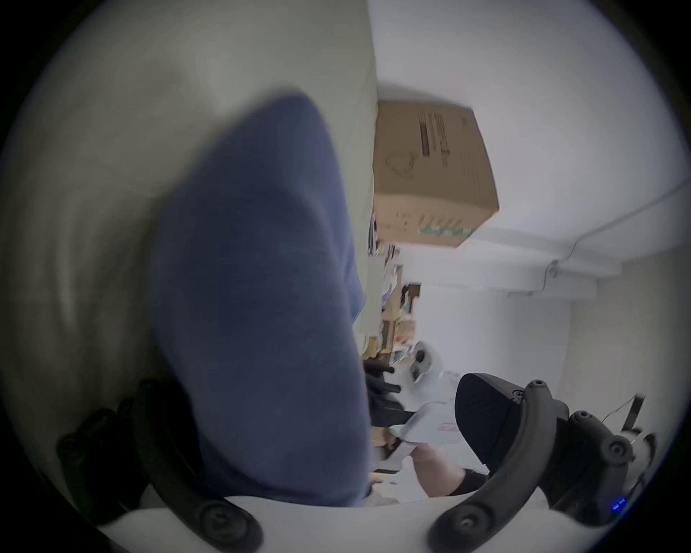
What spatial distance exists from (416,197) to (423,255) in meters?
2.76

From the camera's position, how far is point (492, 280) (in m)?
2.98

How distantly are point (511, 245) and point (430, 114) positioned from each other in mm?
2481

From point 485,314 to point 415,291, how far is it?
1.45 m

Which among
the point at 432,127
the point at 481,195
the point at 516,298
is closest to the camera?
the point at 481,195

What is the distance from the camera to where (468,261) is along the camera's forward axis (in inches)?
122.35

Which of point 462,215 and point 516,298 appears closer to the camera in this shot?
point 462,215

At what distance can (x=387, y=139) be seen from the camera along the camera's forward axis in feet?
2.30

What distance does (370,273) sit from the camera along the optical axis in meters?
0.69

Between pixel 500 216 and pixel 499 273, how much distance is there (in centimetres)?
175.4

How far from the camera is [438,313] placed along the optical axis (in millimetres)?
3162

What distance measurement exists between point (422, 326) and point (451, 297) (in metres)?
0.70

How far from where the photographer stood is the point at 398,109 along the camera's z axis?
2.380 ft

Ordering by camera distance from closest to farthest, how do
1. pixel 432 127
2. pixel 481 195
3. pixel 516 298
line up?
pixel 481 195 → pixel 432 127 → pixel 516 298

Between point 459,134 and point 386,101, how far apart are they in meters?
0.39

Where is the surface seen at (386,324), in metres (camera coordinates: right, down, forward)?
(0.474, 0.556, 2.317)

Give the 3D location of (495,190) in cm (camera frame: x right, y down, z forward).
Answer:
(56.6, -33.1, 59.5)

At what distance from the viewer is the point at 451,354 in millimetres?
3024

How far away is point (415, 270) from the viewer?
325.7cm

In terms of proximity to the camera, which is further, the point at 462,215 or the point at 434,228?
the point at 434,228

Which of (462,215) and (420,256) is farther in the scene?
(420,256)

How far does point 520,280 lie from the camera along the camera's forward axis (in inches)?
113.86

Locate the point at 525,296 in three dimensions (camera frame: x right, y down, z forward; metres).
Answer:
(3.471, 0.376, 2.933)
